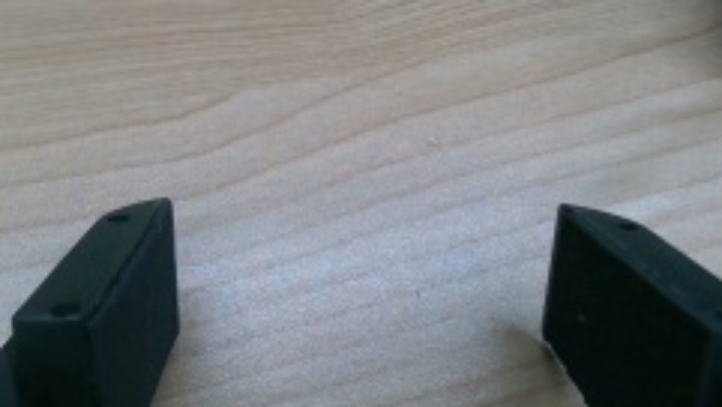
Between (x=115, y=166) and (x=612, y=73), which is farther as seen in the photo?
(x=612, y=73)

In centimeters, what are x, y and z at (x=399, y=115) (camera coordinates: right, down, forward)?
(0.8, -1.8, 13.6)

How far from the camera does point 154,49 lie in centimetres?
13.8

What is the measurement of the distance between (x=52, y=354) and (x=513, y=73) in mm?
114

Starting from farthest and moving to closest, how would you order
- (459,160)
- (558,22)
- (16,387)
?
(558,22) → (459,160) → (16,387)

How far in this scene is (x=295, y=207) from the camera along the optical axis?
123 mm

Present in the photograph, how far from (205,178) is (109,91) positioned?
30 millimetres

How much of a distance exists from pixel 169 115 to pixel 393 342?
6.4 centimetres

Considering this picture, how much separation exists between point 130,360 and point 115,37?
0.090 m

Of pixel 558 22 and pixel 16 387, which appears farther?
pixel 558 22

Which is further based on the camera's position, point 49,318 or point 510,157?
point 510,157

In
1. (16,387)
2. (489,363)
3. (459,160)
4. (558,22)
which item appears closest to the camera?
(16,387)

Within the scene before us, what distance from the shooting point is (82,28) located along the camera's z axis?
0.138m

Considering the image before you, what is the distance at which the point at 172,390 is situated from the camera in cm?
10.4

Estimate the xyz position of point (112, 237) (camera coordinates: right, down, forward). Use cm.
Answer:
(-3.1, 0.4, 7.9)

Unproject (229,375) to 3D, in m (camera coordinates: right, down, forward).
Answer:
(-0.022, 0.029, 0.106)

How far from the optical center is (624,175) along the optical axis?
135 mm

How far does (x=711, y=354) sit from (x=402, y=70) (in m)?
0.090

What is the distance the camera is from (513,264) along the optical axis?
0.122m

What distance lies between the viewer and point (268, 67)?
139 mm

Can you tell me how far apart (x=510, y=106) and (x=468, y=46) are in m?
0.018

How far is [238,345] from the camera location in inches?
4.27

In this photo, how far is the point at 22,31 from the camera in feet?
0.446
